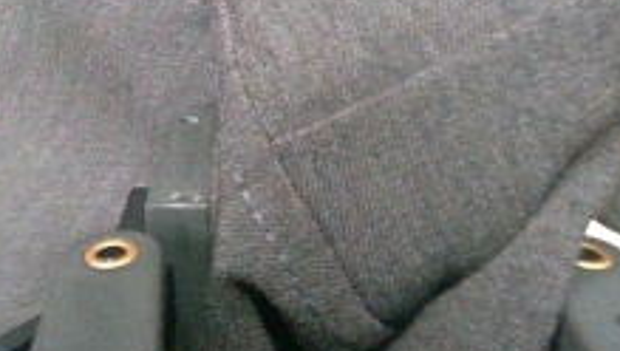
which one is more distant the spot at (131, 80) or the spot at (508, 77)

That's the spot at (131, 80).

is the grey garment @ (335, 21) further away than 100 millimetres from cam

No

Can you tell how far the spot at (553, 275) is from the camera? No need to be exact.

Close to 65 millimetres.

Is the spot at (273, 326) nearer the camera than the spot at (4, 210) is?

Yes

